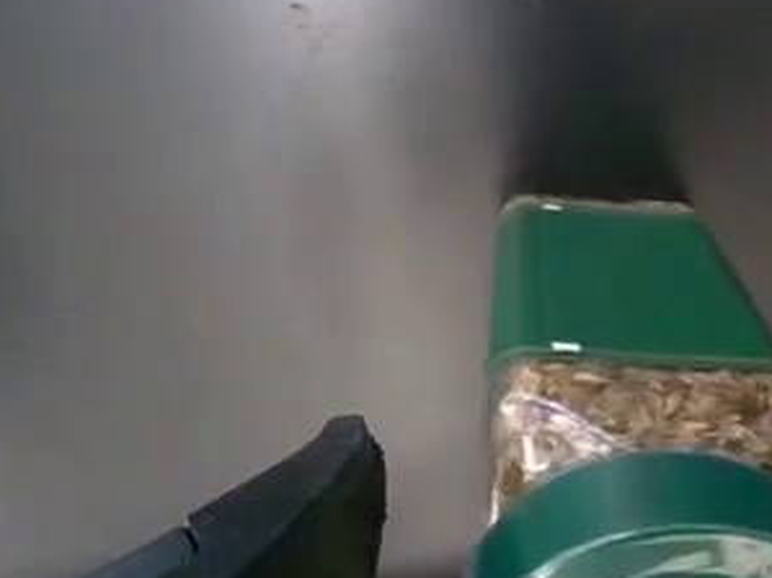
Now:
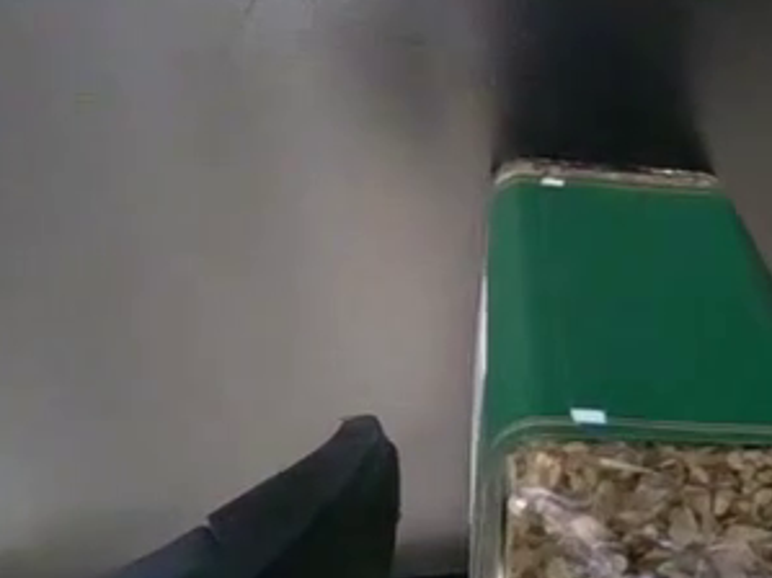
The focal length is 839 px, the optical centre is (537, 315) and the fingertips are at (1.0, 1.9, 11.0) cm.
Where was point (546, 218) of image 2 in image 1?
[543, 229]
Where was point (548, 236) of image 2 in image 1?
[544, 240]
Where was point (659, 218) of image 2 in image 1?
[640, 230]
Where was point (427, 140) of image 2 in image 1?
[449, 191]
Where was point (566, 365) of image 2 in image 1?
[551, 315]
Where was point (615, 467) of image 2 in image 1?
[585, 379]
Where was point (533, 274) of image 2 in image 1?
[528, 263]
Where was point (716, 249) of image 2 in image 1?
[686, 250]
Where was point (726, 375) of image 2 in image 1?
[684, 326]
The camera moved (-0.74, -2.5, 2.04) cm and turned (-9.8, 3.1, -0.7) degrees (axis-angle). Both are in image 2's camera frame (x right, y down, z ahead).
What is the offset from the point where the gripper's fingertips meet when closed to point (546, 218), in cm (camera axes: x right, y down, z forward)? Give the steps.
Same point in image 1: (543, 229)
Lens distortion: small
Corrected for the turn = (543, 229) rotated by (9.8, -3.1, 0.7) degrees = (499, 80)
Shift in y = 80 - 218 = -138 px
Pixels from centre = 80 - 315 = -235 px
Depth = (focal length · move down - pixels from centre · move ahead) / shift = (839 · (-2.5) - (-235) · 2.04) / (-138) = (-2097.5 - (-479.4)) / (-138) = -1618.1 / (-138) = 11.7 cm
Right of the camera = (x - centre x) · depth / focal length = (546 - 537) · 11.7 / 839 = 0.1 cm
Down from the camera = (y - centre y) · depth / focal length = (218 - 315) · 11.7 / 839 = -1.4 cm
From the fingertips = (right, down, depth) - fingertips = (0.1, -1.4, 11.7) - (1.0, 1.9, 11.0) = (-0.9, -3.3, 0.7) cm
Between the fingers? no
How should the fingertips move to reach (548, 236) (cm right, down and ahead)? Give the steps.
Same point in image 1: (544, 240)
Lens distortion: small
Corrected for the turn = (544, 240) rotated by (9.8, -3.1, 0.7) degrees = (500, 91)
Shift in y = 91 - 236 = -145 px
Pixels from centre = 91 - 315 = -224 px
Depth = (focal length · move down - pixels from centre · move ahead) / shift = (839 · (-2.5) - (-224) · 2.04) / (-145) = (-2097.5 - (-456.96)) / (-145) = -1640.54 / (-145) = 11.3 cm
Right of the camera = (x - centre x) · depth / focal length = (548 - 537) · 11.3 / 839 = 0.1 cm
Down from the camera = (y - centre y) · depth / focal length = (236 - 315) · 11.3 / 839 = -1.1 cm
From the fingertips = (right, down, depth) - fingertips = (0.1, -1.1, 11.3) - (1.0, 1.9, 11.0) = (-0.9, -3.0, 0.3) cm
Between the fingers? no
